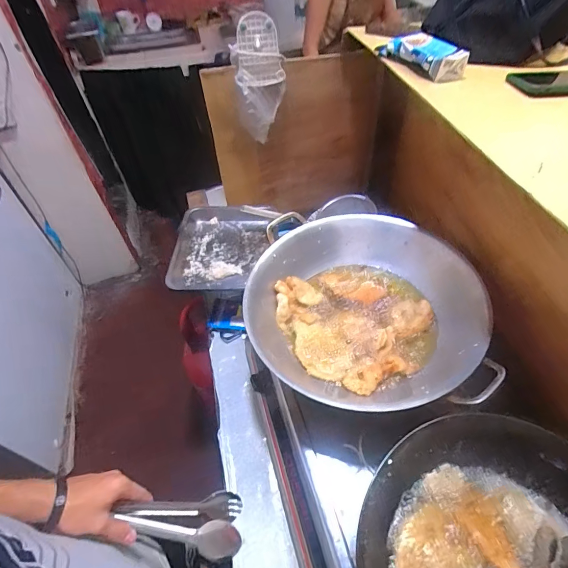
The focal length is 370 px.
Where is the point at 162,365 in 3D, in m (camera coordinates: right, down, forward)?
(-0.631, 0.423, 1.952)

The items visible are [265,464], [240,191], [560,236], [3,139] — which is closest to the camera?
[560,236]

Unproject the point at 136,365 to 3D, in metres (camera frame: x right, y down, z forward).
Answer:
(-0.753, 0.416, 1.927)

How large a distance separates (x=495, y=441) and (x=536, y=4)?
0.666 meters

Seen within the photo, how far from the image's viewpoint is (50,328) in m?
1.771

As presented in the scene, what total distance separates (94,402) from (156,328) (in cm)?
44.1

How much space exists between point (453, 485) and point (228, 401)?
0.468m

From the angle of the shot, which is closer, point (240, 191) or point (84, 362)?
point (240, 191)

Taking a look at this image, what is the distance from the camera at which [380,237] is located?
2.568ft

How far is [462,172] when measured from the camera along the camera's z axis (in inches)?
29.68

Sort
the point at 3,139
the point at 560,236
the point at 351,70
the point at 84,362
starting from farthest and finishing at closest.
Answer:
the point at 84,362 → the point at 3,139 → the point at 351,70 → the point at 560,236

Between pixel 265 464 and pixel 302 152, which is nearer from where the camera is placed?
pixel 265 464

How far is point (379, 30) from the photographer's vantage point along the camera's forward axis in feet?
2.436

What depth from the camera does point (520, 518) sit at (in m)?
0.493

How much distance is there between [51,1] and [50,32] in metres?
0.159

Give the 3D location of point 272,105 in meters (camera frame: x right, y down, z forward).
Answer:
(-0.024, -0.407, 0.834)

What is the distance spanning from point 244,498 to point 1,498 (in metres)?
0.385

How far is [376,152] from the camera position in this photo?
99.7 centimetres

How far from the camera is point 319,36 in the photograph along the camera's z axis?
1223 mm

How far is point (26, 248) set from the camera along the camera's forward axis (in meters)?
1.571

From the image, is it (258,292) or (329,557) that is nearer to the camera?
(329,557)

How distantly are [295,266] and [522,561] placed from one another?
1.934ft

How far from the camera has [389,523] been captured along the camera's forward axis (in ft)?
1.643
